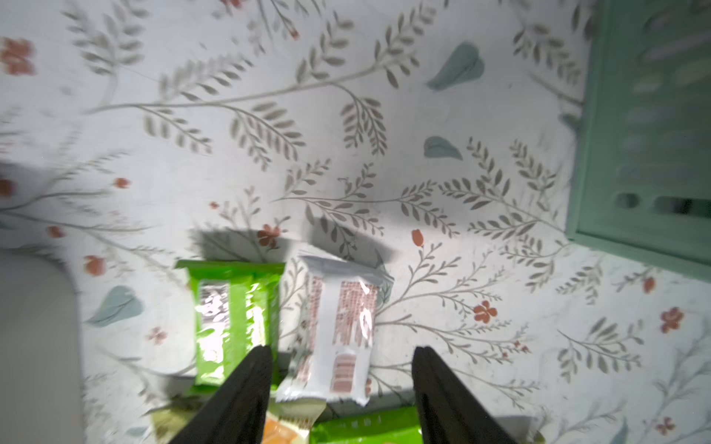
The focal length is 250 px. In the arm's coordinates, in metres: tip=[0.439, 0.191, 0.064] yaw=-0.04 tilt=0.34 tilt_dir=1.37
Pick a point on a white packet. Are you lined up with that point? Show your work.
White packet: pixel (337, 319)
Spot straight below the gripper: (342, 309)
Gap right in the image ≈ -0.002 m
Gap up in the image ≈ -0.005 m
Image right, in the arm's axes = (cos(yaw), sin(yaw)) = (cos(-0.04), sin(-0.04)) = (0.999, -0.040)
Image up, in the arm's axes = (-sin(yaw), cos(yaw)) = (0.040, 0.999)
Move = gap right * image right + gap up * image up = -0.002 * (0.999, -0.040) + (-0.005) * (0.040, 0.999) = (-0.002, -0.005) m
New position = tip + move = (0.439, 0.191) + (-0.002, -0.005) = (0.437, 0.186) m
Length of the move = sqrt((-0.002)^2 + (-0.005)^2) = 0.005 m
Lined up (within 0.02 m)? 0.005 < 0.02, so yes
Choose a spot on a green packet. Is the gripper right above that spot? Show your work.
Green packet: pixel (230, 319)
Spot straight below the gripper: (342, 309)
Gap right in the image ≈ -0.060 m
Gap up in the image ≈ -0.005 m
Image right, in the arm's axes = (cos(yaw), sin(yaw)) = (cos(-0.04), sin(-0.04)) = (0.999, -0.040)
Image up, in the arm's axes = (-sin(yaw), cos(yaw)) = (0.040, 0.999)
Move = gap right * image right + gap up * image up = -0.060 * (0.999, -0.040) + (-0.005) * (0.040, 0.999) = (-0.060, -0.003) m
New position = tip + move = (0.439, 0.191) + (-0.060, -0.003) = (0.379, 0.188) m
Length of the move = sqrt((-0.060)^2 + (-0.003)^2) = 0.060 m
Lined up (within 0.02 m)? 0.060 >= 0.02, so no
